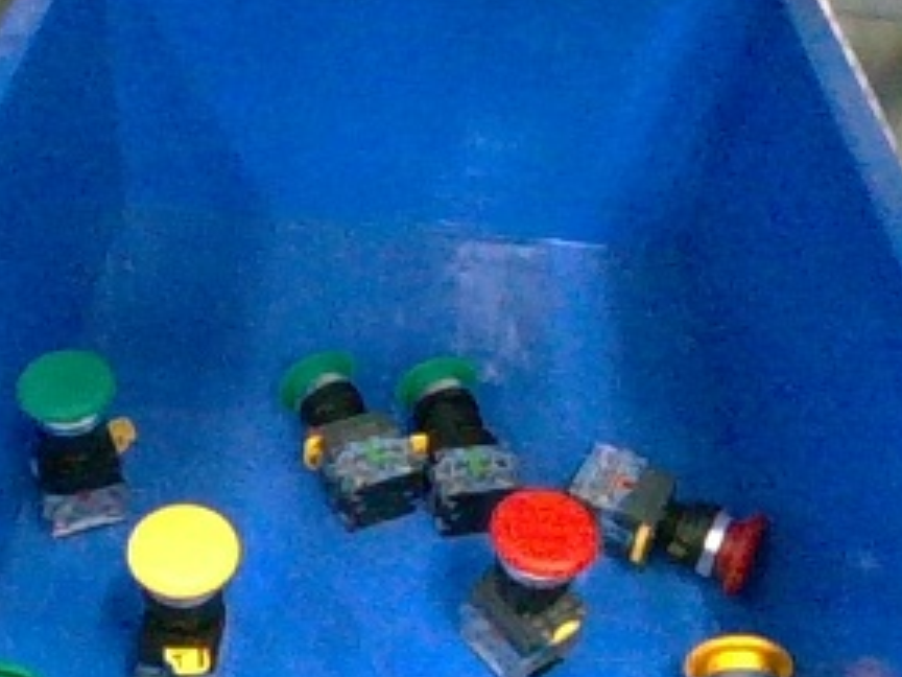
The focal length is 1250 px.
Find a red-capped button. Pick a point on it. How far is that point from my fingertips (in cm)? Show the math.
Where the fingertips would meet: pixel (403, 634), depth ≈ 10.2 cm
Red-capped button: pixel (543, 534), depth ≈ 45.5 cm
Forward = object depth - fingertip depth = 45.5 - 10.2 = 35.3 cm
Right of the fingertips ≈ 8.2 cm
Down from the fingertips ≈ 3.8 cm
Straight-line distance = √(forward² + right² + down²) = √(35.3² + 8.2² + 3.8²) = 36.4 cm
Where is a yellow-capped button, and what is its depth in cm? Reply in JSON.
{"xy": [186, 550], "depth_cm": 45.3}
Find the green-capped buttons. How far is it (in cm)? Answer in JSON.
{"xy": [67, 393], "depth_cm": 51.1}
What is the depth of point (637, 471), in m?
0.543
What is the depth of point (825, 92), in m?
0.528
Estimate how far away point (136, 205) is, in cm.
73.9
